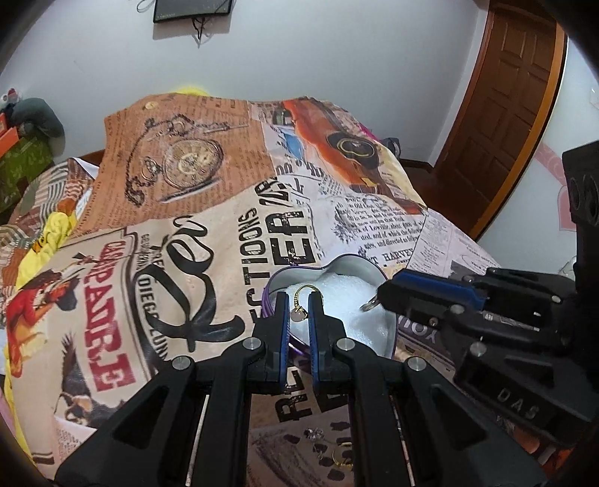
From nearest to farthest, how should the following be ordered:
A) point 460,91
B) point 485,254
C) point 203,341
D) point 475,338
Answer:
point 475,338 < point 203,341 < point 485,254 < point 460,91

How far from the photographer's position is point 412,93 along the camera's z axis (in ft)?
4.387

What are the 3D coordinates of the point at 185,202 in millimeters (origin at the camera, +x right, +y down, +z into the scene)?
(-198, -67, 357)

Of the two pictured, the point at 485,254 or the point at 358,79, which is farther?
the point at 358,79

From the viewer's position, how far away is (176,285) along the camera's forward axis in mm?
190

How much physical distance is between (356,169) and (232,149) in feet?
1.023

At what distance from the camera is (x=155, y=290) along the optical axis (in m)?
0.173

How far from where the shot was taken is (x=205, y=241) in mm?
238

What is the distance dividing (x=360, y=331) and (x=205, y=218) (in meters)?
0.214

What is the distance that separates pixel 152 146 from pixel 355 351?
497 millimetres

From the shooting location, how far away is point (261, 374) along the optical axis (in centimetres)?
6.6

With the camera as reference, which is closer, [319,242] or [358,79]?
[319,242]

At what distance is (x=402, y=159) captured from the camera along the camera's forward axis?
183.4cm

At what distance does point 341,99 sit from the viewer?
128.6 centimetres

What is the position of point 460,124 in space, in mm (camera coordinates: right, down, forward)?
(1398, -1019, 1454)

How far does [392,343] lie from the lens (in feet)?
0.460

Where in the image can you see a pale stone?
(298, 314)

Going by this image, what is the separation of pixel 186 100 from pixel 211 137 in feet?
0.684
